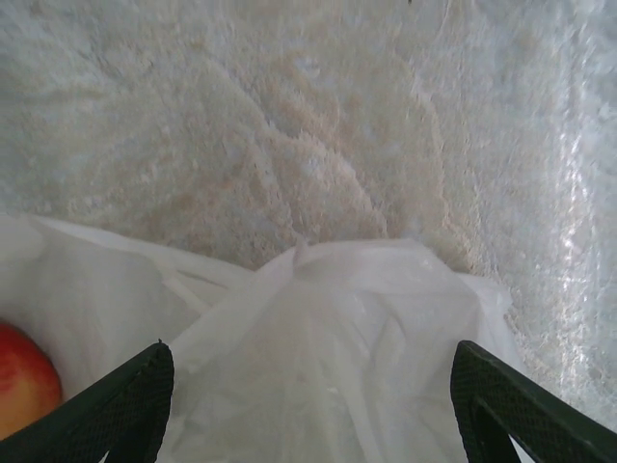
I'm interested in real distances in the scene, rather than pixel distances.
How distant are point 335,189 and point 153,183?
0.082 meters

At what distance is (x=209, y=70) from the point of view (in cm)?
15.4

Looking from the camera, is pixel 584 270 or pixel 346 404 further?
pixel 346 404

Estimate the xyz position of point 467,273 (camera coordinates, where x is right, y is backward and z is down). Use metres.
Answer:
(0.060, -0.142, 0.015)

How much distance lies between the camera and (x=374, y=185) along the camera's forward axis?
14.5 cm

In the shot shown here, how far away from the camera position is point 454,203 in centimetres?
13.9

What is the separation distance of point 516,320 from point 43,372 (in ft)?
0.718

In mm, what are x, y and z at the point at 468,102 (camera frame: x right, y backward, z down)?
(57, -133, -46)

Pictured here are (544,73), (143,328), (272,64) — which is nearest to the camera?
(544,73)

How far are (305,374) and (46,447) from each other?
113 millimetres

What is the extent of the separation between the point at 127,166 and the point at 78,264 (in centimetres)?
5.8

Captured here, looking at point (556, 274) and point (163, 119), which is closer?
point (556, 274)

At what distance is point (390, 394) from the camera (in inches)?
5.91

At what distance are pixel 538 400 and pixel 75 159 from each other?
0.197 metres

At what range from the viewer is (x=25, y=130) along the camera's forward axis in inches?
7.14

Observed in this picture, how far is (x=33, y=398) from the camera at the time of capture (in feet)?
0.586

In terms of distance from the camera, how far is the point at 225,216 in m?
0.162

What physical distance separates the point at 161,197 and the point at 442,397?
0.474 feet

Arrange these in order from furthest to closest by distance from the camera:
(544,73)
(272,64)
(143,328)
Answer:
(143,328) > (272,64) > (544,73)

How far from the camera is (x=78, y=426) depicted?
0.197 ft

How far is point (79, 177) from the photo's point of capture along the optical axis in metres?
0.178

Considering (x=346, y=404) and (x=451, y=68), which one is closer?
(x=451, y=68)

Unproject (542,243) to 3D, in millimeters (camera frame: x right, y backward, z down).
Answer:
(84, -134, 4)
